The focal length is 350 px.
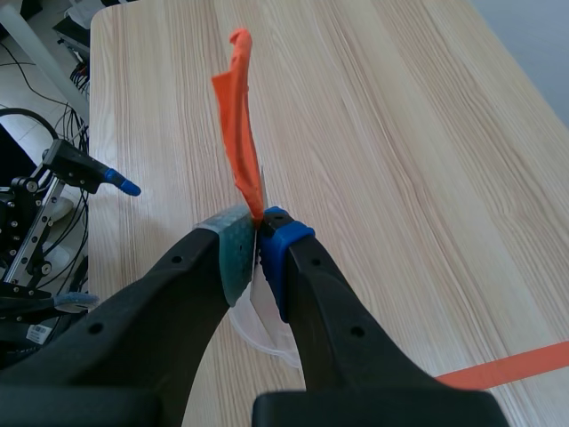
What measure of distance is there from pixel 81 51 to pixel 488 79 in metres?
1.071

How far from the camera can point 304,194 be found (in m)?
0.418

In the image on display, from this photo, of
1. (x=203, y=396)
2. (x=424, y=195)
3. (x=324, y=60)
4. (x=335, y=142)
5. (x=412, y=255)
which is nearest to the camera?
(x=203, y=396)

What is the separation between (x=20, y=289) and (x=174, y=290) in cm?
30.4

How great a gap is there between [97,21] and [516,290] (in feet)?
2.363

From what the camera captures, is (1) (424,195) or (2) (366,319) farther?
(1) (424,195)

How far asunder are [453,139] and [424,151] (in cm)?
4.4

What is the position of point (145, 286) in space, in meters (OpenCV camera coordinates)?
(-0.032, 0.016, 0.076)

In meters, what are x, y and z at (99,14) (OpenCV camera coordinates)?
(-0.325, -0.335, 0.583)

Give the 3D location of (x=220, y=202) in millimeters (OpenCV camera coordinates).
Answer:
(-83, -11, 418)

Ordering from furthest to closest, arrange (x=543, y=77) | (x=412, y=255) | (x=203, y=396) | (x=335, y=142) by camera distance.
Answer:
(x=543, y=77) → (x=335, y=142) → (x=412, y=255) → (x=203, y=396)

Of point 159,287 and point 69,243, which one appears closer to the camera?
point 159,287

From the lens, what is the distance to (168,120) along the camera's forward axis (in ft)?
1.563

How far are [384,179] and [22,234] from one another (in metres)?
0.383

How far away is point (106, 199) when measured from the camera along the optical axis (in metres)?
0.426

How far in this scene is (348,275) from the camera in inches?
14.71

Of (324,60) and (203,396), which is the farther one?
(324,60)

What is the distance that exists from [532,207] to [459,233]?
95 millimetres

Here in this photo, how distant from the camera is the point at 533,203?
39.9cm

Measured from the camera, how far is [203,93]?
0.494 metres

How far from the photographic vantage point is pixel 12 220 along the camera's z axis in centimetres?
31.4

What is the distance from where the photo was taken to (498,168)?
0.421 metres

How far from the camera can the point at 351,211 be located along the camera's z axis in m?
0.406
